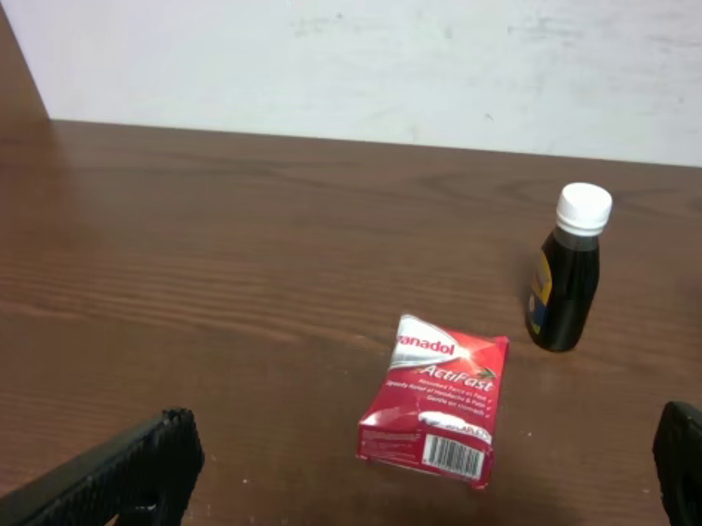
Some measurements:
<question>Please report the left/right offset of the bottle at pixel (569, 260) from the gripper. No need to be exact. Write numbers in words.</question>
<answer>Nine centimetres right</answer>
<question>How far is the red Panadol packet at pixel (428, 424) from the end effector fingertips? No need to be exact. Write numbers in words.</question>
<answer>Fifteen centimetres</answer>
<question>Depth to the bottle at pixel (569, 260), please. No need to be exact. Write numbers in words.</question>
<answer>Twenty-nine centimetres</answer>
